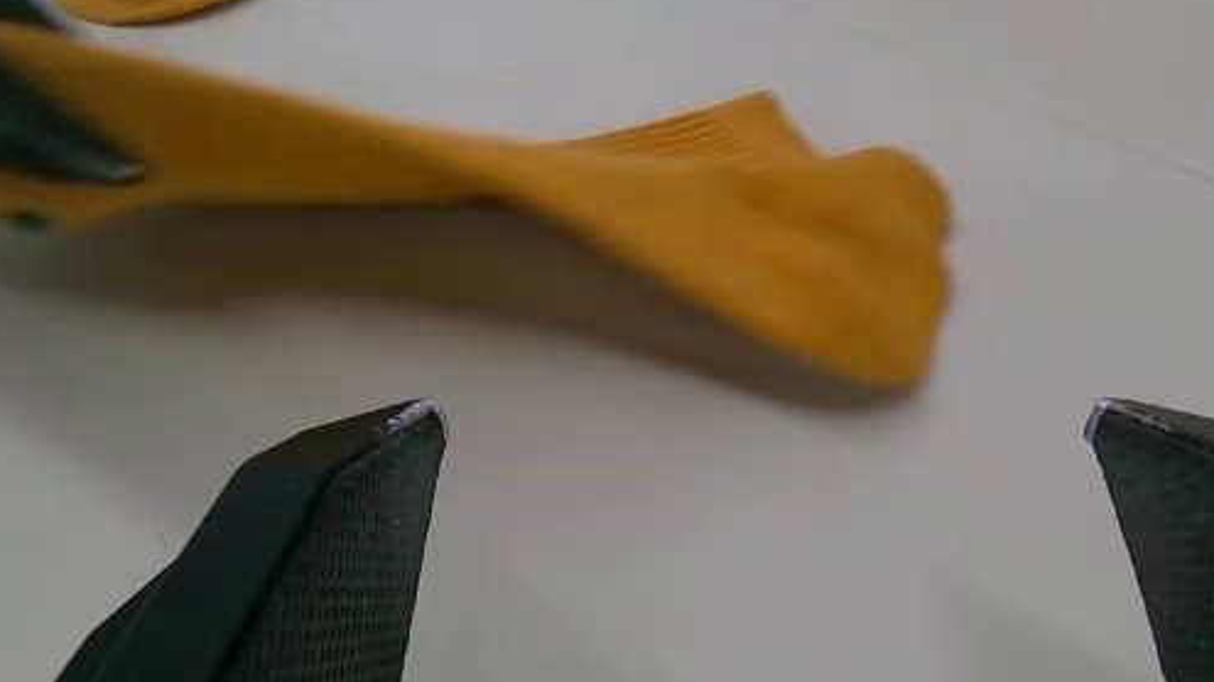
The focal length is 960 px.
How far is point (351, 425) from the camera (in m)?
0.09
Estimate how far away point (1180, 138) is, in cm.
25.6
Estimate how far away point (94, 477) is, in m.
0.15
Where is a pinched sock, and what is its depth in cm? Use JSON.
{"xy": [805, 249], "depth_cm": 19.6}
